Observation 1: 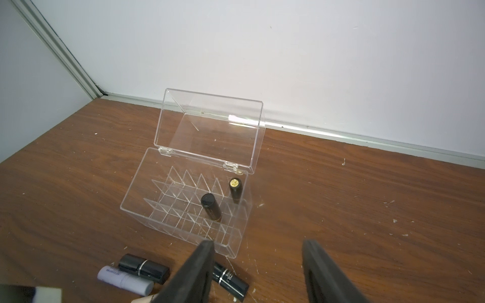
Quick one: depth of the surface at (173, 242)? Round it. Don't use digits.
Twenty-nine centimetres.
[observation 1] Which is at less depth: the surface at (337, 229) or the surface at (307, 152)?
The surface at (337, 229).
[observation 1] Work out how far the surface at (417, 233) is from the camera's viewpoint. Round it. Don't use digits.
Twenty-eight centimetres.
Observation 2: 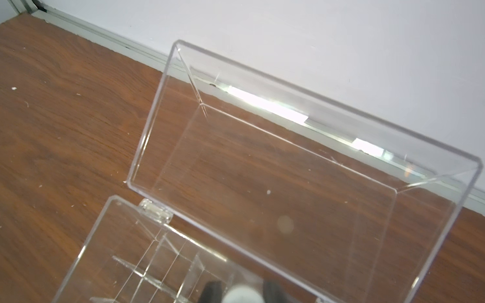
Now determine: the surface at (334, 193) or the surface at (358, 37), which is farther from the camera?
The surface at (334, 193).
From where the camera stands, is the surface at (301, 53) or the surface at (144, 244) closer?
The surface at (144, 244).
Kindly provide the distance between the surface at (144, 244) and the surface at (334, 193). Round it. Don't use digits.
Twenty-three centimetres.
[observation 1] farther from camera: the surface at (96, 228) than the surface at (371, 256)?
Yes.
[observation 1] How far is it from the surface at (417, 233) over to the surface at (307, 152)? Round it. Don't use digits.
Twenty-three centimetres.
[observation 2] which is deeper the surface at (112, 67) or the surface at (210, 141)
The surface at (112, 67).
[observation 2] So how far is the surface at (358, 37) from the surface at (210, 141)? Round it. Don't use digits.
Twenty centimetres.
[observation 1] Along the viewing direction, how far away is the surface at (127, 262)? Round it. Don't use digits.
Twenty-six centimetres.
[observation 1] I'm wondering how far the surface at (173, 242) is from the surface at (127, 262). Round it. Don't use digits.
Seven centimetres.
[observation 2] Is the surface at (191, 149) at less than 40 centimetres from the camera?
Yes.
